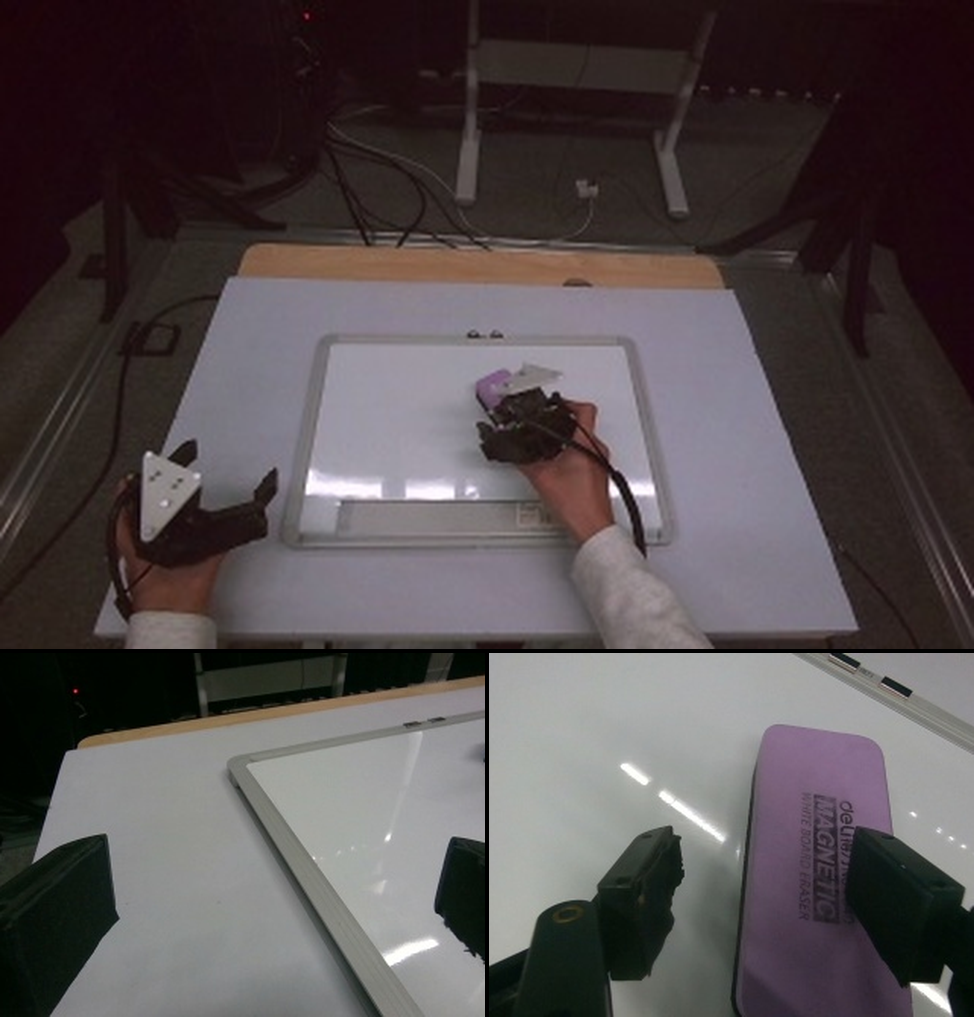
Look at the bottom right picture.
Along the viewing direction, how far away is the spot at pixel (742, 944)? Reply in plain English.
Close to 98 millimeters.

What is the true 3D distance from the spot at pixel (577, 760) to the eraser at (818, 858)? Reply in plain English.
I'd say 119 millimeters.

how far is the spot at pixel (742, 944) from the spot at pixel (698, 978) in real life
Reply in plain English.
Straight line: 32 millimeters.

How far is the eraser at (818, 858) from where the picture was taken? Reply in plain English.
I'd estimate 97 millimeters.

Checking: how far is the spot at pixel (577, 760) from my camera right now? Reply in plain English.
Approximately 152 millimeters.

